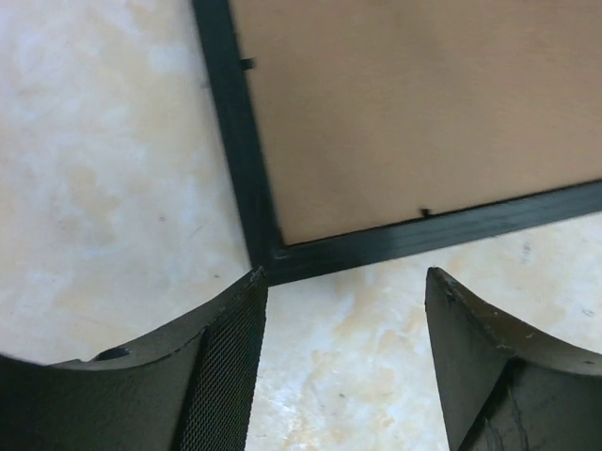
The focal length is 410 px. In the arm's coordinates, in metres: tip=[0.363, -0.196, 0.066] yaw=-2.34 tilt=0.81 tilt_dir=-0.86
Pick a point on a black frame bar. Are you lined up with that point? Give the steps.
Black frame bar: at (311, 258)
Going straight down, the gripper lands at: (338, 261)
Gap right in the image ≈ -0.012 m
Gap up in the image ≈ 0.001 m
Image right, in the arm's axes = (cos(yaw), sin(yaw)) = (cos(-2.34), sin(-2.34)) = (-0.696, -0.718)
Image up, in the arm's axes = (-sin(yaw), cos(yaw)) = (0.718, -0.696)
Move = gap right * image right + gap up * image up = -0.012 * (-0.696, -0.718) + 0.001 * (0.718, -0.696) = (0.009, 0.008) m
Goal = tip + move = (0.363, -0.196) + (0.009, 0.008) = (0.372, -0.188) m
Length of the move = sqrt(0.009^2 + 0.008^2) = 0.012 m
Lined up (within 0.02 m)? 0.012 < 0.02, so yes
